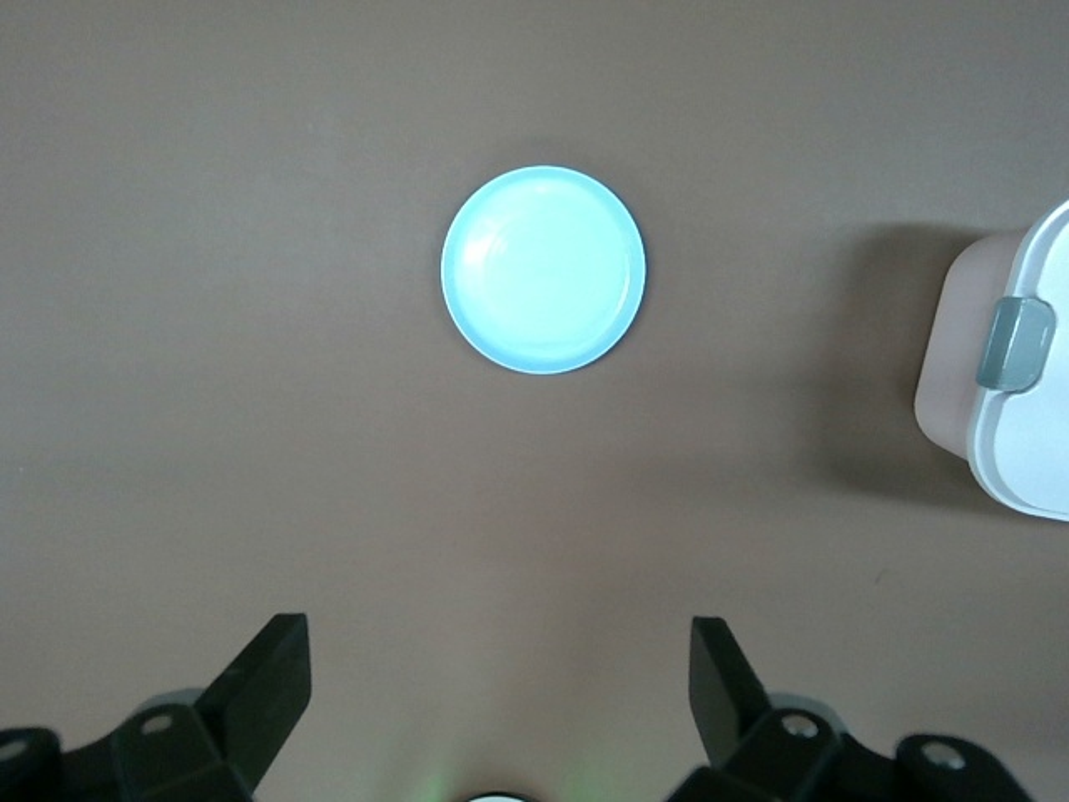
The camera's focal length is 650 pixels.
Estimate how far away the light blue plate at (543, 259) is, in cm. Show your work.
True span ≈ 18.5 cm
Edges: (534, 167), (553, 373)
Apparent span = √((553 - 534)² + (373 - 167)²) = 207 px
Depth = focal length · true span / apparent span = 650 · 18.5 / 207 = 58.1 cm
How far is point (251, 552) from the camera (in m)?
0.670
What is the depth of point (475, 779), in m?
0.707
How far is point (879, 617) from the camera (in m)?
0.650
